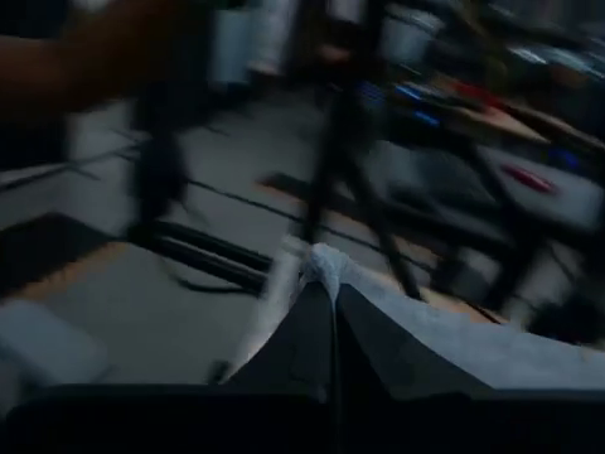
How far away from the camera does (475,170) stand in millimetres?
1117

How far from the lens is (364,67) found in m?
0.44

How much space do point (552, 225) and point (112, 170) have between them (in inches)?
93.68

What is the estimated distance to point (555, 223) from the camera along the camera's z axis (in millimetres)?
849

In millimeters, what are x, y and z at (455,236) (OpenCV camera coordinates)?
(322, 20, 870)

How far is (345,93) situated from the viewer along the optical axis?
453mm

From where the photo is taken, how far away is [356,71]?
443 mm

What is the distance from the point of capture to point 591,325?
497 millimetres

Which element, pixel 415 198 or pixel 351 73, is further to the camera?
pixel 415 198

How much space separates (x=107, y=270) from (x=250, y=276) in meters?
1.34

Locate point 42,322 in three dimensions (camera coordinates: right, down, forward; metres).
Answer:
(-0.381, 0.139, 0.581)

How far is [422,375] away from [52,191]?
2.47m

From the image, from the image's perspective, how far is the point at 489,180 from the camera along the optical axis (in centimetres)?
102.1

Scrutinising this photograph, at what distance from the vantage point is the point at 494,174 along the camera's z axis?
1007 mm

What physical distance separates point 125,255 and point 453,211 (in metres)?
1.47

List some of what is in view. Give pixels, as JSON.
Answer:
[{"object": "garment", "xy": [319, 267]}]

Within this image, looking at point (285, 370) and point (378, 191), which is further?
point (378, 191)

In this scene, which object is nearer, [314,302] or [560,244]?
[314,302]
